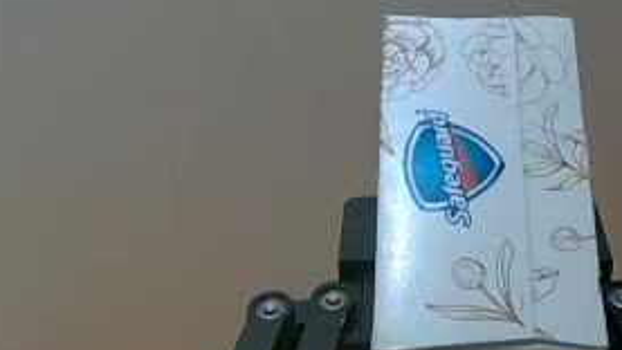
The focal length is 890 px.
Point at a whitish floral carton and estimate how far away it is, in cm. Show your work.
Pixel: (488, 268)
Opposite edges: (378, 214), (591, 214)
Size in the image = 591 - 378 = 213 px
Physical size ≈ 3.5 cm
Distance = focal length · physical size / size in the image = 890 · 3.5 / 213 = 14.6 cm
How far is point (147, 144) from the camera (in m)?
0.388
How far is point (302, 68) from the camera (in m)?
0.373
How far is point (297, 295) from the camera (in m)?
0.424
